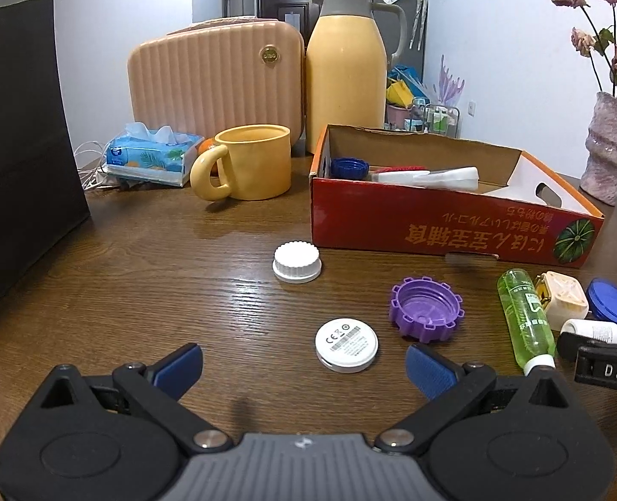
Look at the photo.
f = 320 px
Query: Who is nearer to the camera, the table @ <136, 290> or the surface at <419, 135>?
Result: the table @ <136, 290>
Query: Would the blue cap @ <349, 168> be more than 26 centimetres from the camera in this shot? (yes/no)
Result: yes
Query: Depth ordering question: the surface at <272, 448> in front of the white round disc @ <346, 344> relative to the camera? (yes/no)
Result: yes
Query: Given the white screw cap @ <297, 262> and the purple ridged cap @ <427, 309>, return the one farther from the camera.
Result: the white screw cap
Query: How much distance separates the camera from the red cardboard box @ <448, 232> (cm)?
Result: about 27.4 centimetres
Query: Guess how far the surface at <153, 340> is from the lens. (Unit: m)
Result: about 0.207 metres
